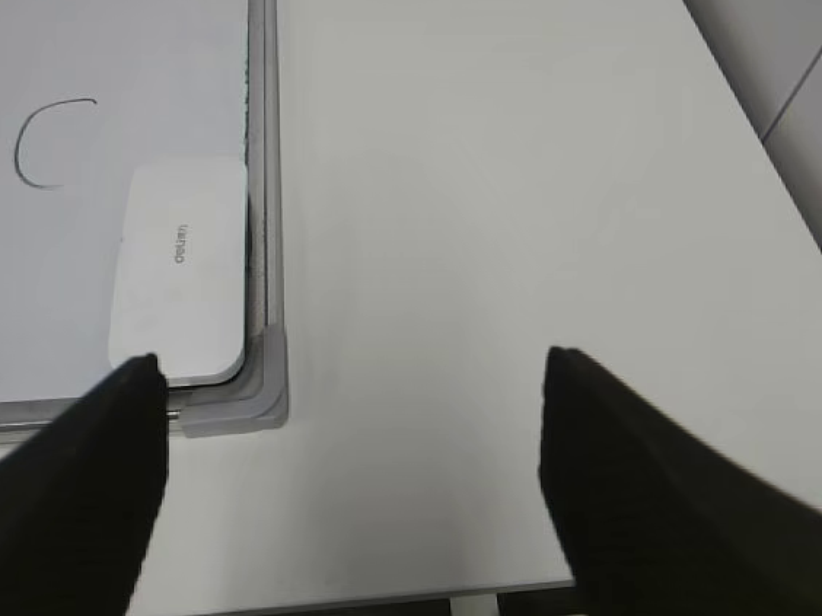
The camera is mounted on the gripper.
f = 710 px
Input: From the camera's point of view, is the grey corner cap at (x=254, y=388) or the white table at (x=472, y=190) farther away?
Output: white table
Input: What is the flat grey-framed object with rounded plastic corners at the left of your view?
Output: It looks like a small whiteboard with a grey frame.
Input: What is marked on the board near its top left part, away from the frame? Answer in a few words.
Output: A dark curved line
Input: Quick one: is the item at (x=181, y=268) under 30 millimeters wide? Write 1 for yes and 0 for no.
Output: 0
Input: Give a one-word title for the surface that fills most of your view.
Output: Tabletop
